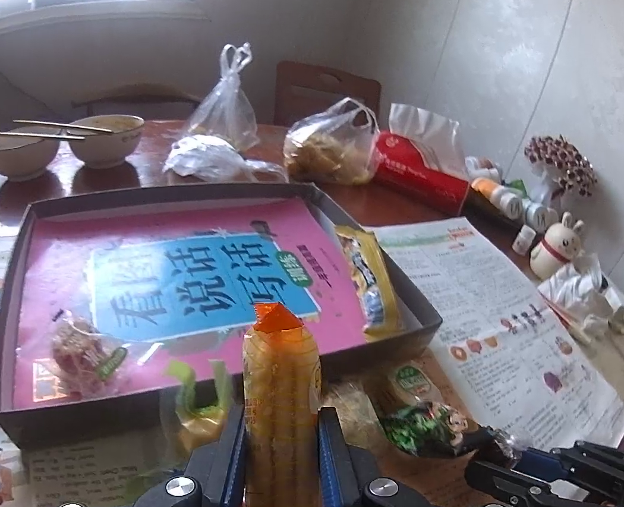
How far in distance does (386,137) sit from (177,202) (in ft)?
1.27

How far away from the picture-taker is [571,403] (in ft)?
0.94

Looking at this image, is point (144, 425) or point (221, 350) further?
point (221, 350)

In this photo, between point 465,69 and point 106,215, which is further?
point 465,69

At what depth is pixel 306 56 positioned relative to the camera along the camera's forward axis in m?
1.35

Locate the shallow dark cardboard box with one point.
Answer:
[15,409]

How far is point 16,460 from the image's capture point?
127 millimetres

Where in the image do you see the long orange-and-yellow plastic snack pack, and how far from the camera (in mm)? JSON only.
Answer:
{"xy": [283, 444], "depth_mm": 98}

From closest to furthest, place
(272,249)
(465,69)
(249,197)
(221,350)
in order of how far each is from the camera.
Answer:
(221,350)
(272,249)
(249,197)
(465,69)

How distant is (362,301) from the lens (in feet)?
0.92

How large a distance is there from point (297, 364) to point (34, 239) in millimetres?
284

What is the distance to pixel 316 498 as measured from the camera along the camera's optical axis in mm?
94

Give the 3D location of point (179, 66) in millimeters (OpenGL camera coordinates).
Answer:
(-455, 699, -1150)

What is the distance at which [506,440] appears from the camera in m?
0.18

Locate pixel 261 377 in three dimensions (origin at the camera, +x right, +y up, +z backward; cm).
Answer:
(-1.6, -3.8, -10.7)

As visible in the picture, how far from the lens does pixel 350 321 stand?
28.2 centimetres

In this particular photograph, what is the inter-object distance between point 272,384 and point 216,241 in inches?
9.40

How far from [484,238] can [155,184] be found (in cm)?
46.0

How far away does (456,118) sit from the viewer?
1.05 m
